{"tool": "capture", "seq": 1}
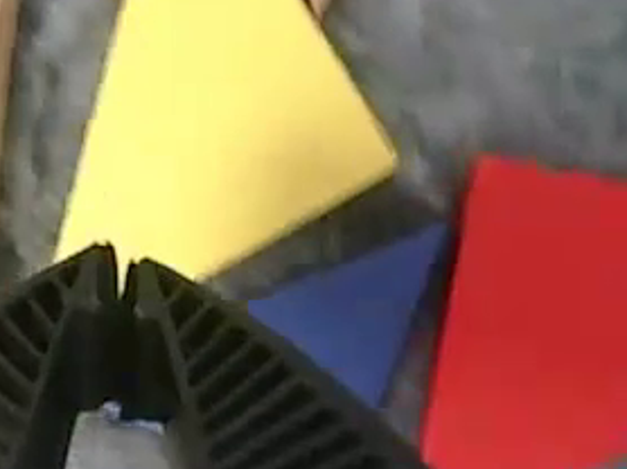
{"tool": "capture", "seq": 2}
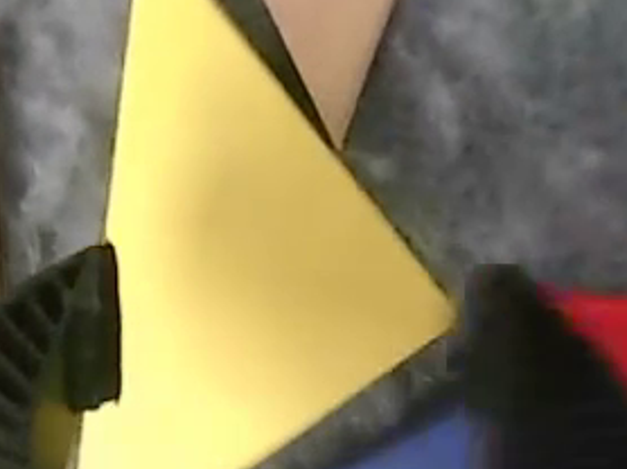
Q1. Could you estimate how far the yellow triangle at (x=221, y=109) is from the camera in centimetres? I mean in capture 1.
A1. 16.4cm

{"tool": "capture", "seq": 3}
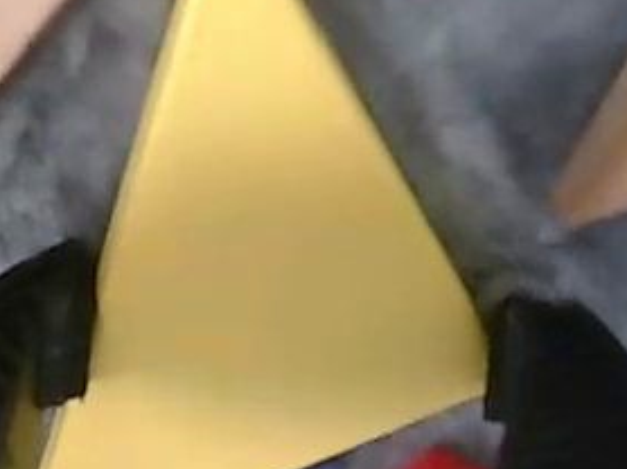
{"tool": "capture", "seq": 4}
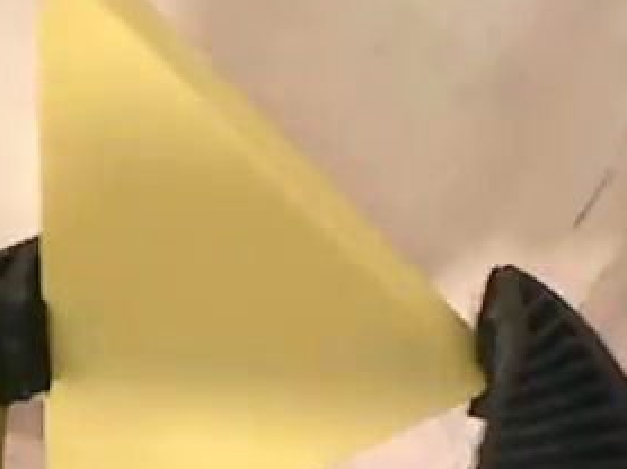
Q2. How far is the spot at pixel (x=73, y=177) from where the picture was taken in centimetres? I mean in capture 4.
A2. 10.4cm

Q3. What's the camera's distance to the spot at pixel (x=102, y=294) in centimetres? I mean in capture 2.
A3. 11.7cm

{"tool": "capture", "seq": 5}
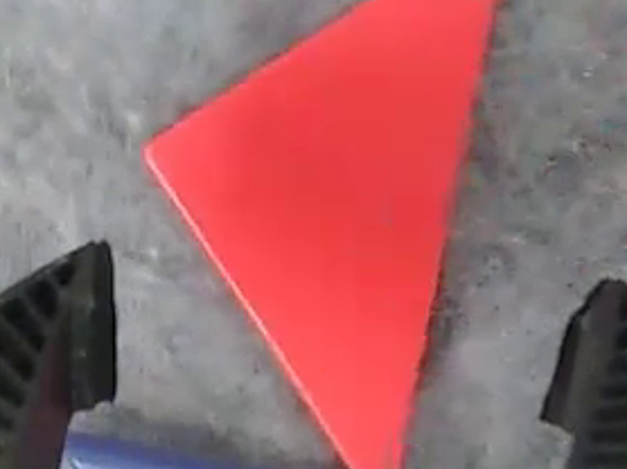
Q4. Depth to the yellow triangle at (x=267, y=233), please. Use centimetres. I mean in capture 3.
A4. 10.9cm

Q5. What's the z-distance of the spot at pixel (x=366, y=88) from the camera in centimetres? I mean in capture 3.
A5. 10.6cm

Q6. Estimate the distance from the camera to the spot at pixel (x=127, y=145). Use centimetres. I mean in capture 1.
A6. 16.5cm

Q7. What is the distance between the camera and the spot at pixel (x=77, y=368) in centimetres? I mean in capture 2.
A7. 11.3cm

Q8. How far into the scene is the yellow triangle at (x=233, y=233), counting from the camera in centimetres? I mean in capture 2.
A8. 14.3cm

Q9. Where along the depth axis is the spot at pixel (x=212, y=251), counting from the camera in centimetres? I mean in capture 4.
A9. 10.8cm

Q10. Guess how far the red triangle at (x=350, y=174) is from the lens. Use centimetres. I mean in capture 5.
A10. 15.9cm

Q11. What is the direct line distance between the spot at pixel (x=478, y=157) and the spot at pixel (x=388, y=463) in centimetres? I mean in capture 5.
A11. 5.0cm

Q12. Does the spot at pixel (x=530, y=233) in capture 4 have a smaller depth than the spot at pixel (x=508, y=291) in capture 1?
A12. yes

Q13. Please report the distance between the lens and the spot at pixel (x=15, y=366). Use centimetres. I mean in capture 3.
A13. 9.9cm

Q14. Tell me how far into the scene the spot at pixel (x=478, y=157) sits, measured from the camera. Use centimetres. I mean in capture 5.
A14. 16.7cm

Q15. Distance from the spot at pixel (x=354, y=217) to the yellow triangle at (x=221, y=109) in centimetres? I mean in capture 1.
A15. 2.9cm

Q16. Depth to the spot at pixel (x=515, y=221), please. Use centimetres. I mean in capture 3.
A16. 11.7cm

